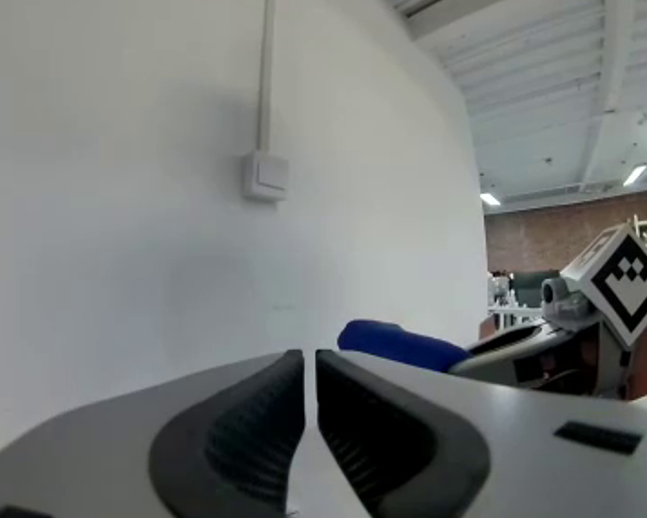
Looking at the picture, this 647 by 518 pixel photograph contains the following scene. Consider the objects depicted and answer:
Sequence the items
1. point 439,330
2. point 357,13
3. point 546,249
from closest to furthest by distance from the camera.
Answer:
point 357,13, point 439,330, point 546,249

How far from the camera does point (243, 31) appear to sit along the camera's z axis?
1.587 ft

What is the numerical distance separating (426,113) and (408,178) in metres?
0.534

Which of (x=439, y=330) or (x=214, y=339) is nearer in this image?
(x=214, y=339)

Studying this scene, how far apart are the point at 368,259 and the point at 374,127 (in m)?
0.452

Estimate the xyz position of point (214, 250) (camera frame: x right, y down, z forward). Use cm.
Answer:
(-19.0, -1.1, 45.7)

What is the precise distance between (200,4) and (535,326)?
78.4 centimetres

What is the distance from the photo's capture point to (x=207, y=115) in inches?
17.22

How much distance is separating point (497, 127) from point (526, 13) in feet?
5.184

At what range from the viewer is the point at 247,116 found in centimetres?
50.0

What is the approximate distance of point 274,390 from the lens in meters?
0.092

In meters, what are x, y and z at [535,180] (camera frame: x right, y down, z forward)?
(3.763, -1.262, 4.066)

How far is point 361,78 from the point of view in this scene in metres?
0.819

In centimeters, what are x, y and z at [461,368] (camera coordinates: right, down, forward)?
(11.0, 9.0, 20.7)

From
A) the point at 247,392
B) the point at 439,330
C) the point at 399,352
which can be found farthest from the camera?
the point at 439,330

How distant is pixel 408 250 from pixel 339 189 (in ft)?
1.340

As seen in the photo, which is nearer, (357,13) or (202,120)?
(202,120)

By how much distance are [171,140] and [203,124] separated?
7.4 cm

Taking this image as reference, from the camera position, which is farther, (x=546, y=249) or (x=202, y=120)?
(x=546, y=249)

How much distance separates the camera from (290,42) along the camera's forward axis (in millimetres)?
586

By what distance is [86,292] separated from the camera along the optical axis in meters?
0.311

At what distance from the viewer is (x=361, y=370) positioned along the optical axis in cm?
9.8

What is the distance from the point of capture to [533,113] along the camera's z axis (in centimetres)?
217.1
